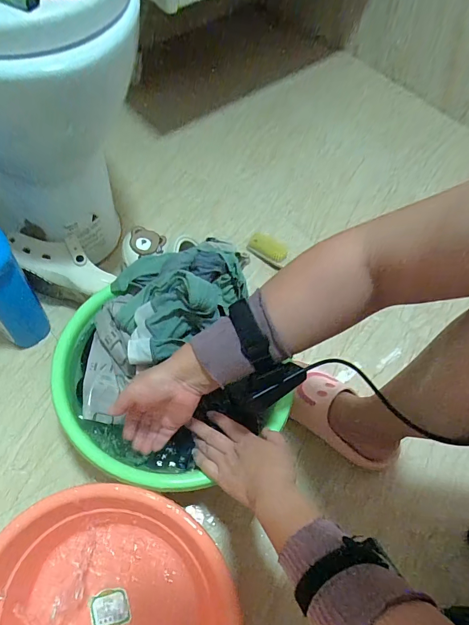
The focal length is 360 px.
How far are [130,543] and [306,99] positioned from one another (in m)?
1.31

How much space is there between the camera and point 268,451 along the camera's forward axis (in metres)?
0.43

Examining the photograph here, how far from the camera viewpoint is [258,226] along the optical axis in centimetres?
90.9

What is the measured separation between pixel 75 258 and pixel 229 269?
12.30 inches

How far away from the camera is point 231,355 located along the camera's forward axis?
395mm

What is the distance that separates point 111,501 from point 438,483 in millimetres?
550

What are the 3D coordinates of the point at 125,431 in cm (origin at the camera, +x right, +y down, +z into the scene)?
(-15.7, 17.1, 47.0)

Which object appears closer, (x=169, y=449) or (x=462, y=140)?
(x=169, y=449)

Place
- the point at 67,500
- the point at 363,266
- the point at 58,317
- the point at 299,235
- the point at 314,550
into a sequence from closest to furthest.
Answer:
1. the point at 314,550
2. the point at 363,266
3. the point at 67,500
4. the point at 58,317
5. the point at 299,235

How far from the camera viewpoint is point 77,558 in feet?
1.46

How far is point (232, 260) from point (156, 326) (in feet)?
0.48

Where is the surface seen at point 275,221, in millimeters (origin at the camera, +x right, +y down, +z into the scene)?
(73, -179, 925)

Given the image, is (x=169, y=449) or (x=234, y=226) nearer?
(x=169, y=449)

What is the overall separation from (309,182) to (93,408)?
80.4cm

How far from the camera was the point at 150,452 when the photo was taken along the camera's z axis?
0.47 meters

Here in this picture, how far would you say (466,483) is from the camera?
2.047 ft

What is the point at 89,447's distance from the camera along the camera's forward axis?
446mm

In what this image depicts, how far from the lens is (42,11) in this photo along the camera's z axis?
434 millimetres

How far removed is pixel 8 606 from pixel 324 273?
58.9 cm

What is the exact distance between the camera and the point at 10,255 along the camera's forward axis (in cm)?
57.0

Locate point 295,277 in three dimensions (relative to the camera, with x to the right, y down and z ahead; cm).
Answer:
(5.3, -2.5, 38.9)

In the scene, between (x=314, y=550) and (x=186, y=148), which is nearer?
(x=314, y=550)

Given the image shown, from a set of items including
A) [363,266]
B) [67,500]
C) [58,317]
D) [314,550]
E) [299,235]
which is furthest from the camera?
[299,235]
